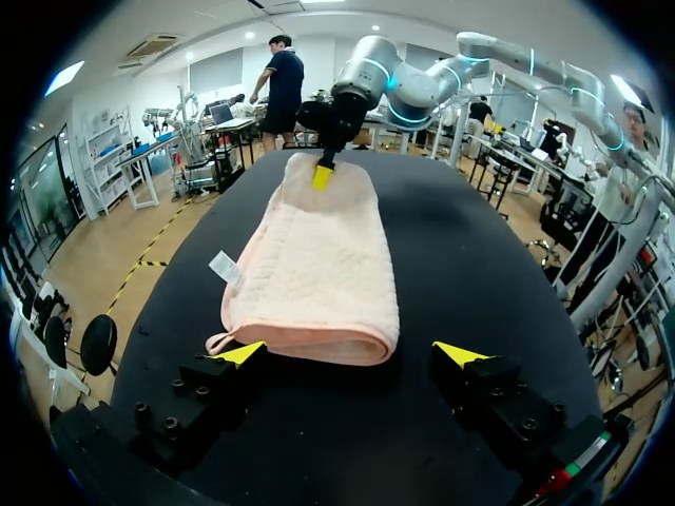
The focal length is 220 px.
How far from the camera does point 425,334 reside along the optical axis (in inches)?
8.87

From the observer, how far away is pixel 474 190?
55.4 centimetres

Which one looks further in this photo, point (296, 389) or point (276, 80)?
point (276, 80)

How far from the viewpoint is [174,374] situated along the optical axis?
0.161 metres

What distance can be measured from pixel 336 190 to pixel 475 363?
0.320 metres

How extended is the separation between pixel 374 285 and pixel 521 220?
283.1cm

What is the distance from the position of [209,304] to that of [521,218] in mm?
3044

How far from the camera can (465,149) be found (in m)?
3.274

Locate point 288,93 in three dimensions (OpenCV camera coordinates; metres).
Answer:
(-0.457, -1.325, 1.355)

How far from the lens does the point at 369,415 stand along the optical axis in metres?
0.162

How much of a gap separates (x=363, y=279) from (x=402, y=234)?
165 millimetres

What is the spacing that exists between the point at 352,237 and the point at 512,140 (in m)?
4.216

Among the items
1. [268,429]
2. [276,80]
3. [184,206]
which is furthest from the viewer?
[184,206]

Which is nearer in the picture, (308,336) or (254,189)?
(308,336)

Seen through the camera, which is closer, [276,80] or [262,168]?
[262,168]

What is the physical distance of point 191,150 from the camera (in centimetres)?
180.5

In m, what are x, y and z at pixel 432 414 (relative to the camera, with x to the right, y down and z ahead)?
(0.080, 0.142, 0.160)

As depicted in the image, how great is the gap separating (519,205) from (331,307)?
3.433m

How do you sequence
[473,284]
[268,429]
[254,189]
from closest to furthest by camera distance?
[268,429] → [473,284] → [254,189]

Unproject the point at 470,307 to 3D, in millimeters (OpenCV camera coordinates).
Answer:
(161, 60, 254)

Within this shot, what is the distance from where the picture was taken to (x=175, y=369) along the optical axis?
6.51 inches

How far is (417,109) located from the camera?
334 mm

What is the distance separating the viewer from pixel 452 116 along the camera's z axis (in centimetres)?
238.7
